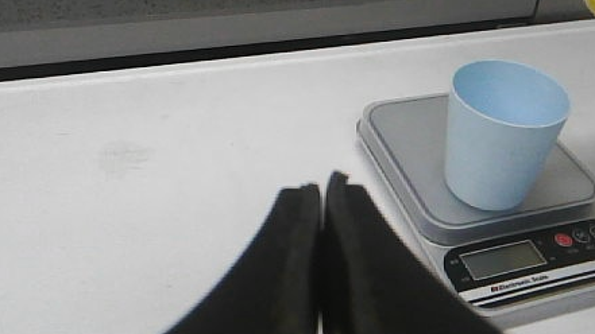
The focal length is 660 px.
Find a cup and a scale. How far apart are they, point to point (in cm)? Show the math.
Cup: at (506, 107), depth ≈ 46.4 cm
Scale: at (555, 255), depth ≈ 44.5 cm
Gap in the image plane ≈ 10.2 cm
Depth gap = 46.4 - 44.5 = 1.9 cm
Straight-line distance = sqrt(gap in the image plane^2 + depth gap^2) = sqrt(10.2^2 + 1.9^2) = 10.4 cm
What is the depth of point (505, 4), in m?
0.76
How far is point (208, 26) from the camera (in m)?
0.65
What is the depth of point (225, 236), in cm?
46.7
